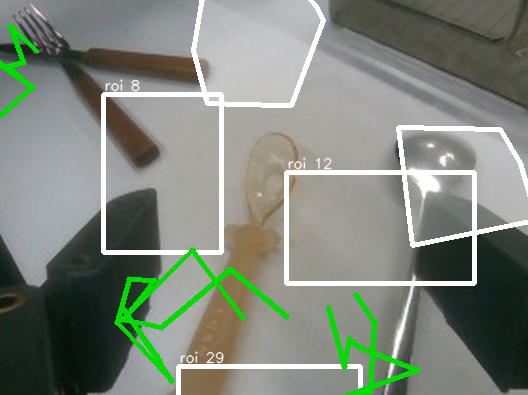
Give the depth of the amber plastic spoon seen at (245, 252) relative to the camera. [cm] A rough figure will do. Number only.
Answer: 18
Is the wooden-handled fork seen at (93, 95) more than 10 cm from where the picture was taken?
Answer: Yep.
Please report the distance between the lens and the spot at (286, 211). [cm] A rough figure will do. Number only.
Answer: 20
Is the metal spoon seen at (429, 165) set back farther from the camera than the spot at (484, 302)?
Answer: Yep.
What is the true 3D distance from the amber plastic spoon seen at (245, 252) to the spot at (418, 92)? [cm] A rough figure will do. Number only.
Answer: 14
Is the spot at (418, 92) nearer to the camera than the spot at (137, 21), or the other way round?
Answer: spot at (418, 92)
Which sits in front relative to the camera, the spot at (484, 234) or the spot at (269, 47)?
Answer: spot at (484, 234)
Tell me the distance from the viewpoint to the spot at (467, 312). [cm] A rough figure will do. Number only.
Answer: 8
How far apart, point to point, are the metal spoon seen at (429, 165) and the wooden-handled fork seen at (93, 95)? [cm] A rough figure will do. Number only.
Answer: 21
